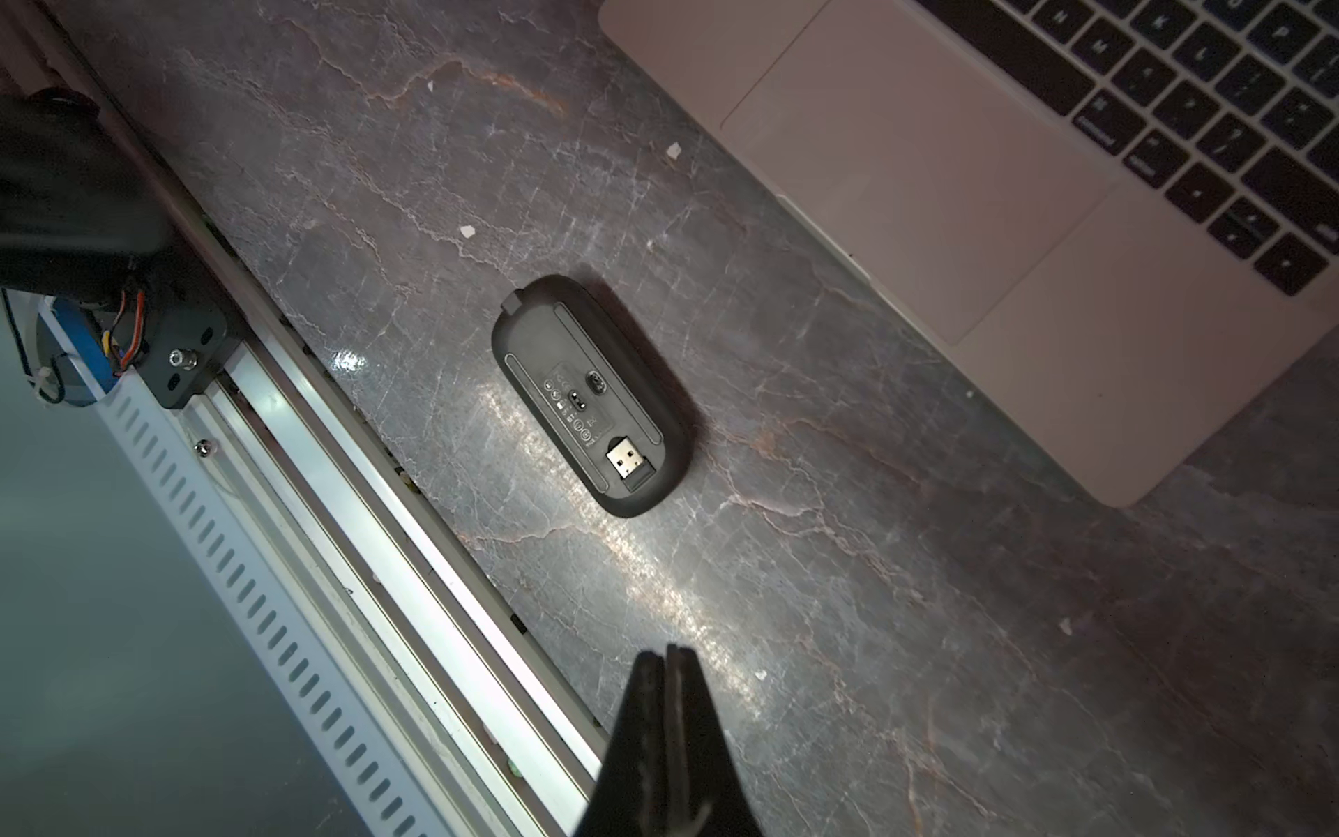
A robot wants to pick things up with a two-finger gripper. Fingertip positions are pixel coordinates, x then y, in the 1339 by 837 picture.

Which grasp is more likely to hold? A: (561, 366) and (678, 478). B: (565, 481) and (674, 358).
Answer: B

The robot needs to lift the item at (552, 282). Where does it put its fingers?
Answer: [[541, 448], [660, 340]]

